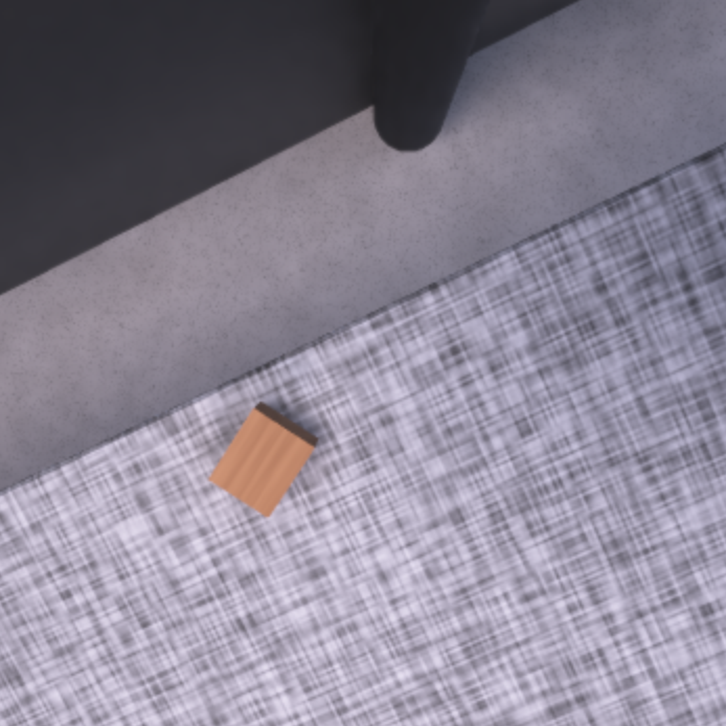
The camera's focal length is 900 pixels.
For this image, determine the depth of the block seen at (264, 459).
35.7 centimeters, roughly.
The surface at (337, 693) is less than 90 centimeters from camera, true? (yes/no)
yes
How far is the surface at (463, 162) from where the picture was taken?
Estimated at 118.0 centimeters.
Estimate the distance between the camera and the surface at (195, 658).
Roughly 38.8 centimeters from the viewpoint.
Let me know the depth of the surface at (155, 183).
It's about 101.5 centimeters away.
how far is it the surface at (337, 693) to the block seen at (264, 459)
It comes to 11.6 centimeters.
